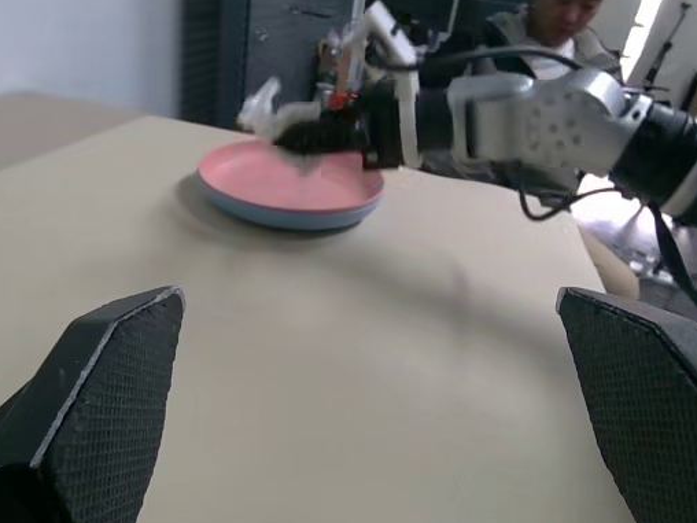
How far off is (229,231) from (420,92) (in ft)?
0.660

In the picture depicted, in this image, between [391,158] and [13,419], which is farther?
[391,158]

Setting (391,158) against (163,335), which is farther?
(391,158)

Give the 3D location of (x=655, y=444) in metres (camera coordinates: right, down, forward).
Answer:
(0.041, 0.025, 0.074)

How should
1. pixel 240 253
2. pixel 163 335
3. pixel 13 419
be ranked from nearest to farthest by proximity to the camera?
pixel 13 419 → pixel 163 335 → pixel 240 253

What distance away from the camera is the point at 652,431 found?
0.075 metres

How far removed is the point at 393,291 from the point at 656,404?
35.2 cm

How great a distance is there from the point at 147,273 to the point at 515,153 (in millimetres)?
280

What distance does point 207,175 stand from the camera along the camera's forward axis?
0.539 meters

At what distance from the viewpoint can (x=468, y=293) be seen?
0.443 metres

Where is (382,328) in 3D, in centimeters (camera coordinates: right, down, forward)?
(2.3, 4.7, 38.0)

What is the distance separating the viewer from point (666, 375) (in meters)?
0.072

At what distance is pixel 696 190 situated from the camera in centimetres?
35.1

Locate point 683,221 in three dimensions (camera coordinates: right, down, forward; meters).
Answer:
(0.224, -0.027, 0.369)

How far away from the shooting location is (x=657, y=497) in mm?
73

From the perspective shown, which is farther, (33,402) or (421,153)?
(421,153)

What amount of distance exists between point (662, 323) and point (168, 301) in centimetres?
7.7

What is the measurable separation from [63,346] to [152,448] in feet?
0.074

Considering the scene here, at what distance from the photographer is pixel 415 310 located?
406 mm

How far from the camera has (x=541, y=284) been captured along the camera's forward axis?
0.476 m

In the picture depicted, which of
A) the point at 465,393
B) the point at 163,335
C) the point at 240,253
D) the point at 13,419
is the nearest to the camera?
the point at 13,419

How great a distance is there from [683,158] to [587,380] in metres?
0.320

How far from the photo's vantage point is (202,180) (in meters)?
0.500
